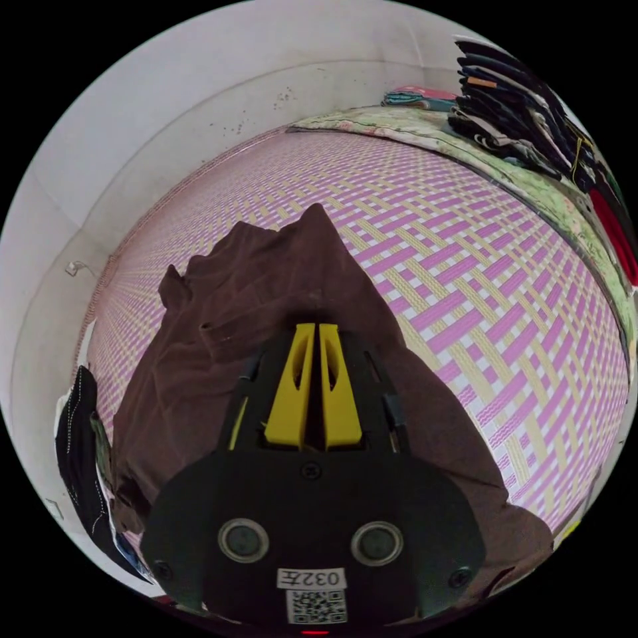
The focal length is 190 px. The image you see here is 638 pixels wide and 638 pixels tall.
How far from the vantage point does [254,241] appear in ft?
0.845

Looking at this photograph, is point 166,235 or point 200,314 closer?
point 200,314

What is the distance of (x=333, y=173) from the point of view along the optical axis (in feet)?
1.113

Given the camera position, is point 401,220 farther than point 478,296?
Yes

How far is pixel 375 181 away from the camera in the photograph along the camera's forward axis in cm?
28.3

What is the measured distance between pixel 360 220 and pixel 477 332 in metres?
0.205

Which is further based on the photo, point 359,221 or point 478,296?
point 359,221

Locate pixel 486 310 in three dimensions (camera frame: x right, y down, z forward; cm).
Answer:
(16.5, -1.6, 14.5)

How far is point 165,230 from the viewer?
0.568 metres

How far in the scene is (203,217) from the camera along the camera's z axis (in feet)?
1.470

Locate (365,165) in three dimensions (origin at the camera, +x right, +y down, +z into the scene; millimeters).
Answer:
(99, -371, 330)

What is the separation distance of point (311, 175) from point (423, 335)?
438mm

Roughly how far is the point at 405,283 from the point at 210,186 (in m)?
1.010

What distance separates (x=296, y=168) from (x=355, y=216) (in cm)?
36.0

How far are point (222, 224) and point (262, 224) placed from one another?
0.153m

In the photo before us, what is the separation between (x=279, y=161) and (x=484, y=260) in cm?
71.7

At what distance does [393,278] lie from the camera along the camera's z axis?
0.609ft

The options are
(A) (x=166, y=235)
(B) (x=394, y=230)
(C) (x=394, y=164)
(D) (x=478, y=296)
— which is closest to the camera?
(D) (x=478, y=296)

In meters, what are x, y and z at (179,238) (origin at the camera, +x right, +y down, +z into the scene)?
(-0.442, -0.268, 0.439)

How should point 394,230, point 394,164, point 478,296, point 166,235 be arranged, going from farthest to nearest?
point 166,235, point 394,164, point 394,230, point 478,296

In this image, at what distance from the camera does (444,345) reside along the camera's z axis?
14.4 centimetres

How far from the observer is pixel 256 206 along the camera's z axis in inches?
14.03

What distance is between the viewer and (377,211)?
0.788 ft
